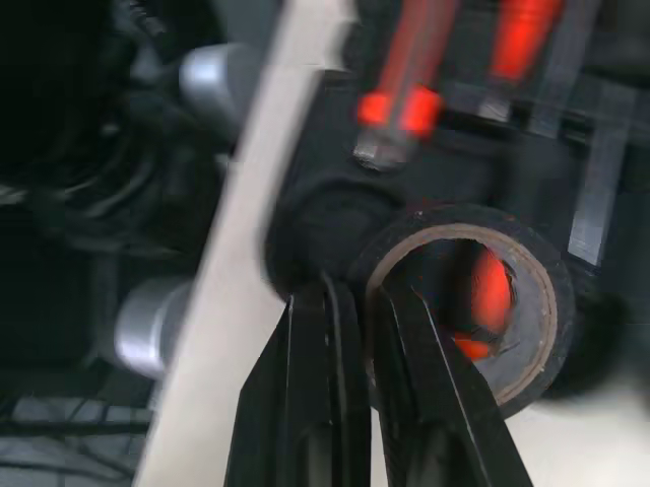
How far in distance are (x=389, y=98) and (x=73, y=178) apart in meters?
0.206

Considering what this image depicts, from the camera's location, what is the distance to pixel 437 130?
0.174 metres

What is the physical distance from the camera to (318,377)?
6.0cm

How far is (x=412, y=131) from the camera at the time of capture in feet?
0.567

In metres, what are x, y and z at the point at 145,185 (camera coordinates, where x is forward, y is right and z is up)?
(0.292, -0.131, 0.044)

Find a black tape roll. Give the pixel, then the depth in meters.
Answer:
[548, 316], 0.089 meters

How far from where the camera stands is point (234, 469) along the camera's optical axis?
0.054 meters

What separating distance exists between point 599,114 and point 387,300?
0.452ft

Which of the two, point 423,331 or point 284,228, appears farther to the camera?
point 284,228

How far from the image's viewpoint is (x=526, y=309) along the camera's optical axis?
0.323 feet

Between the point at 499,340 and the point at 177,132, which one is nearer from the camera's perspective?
the point at 499,340

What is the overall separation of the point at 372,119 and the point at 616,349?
126 millimetres

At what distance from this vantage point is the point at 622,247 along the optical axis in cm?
14.0

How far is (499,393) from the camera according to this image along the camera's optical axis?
0.092m

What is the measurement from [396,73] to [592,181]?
0.091m

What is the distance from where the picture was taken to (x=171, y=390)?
0.183 m

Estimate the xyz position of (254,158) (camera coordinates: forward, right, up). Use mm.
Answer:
(209, -36, 45)

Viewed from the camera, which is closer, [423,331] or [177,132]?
[423,331]
